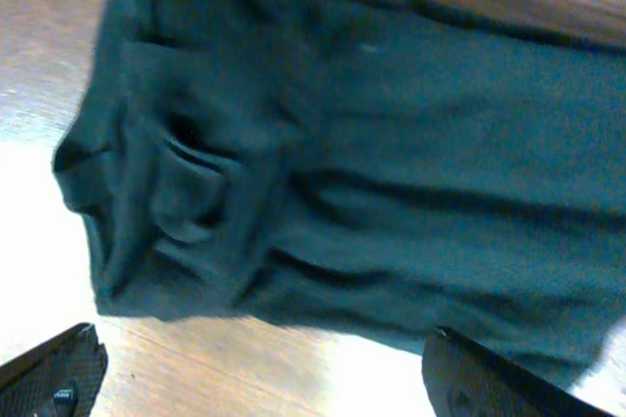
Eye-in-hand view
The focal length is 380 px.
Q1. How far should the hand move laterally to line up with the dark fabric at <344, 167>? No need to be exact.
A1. 4 cm to the right

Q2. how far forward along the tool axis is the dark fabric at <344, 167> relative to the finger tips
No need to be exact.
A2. 10 cm

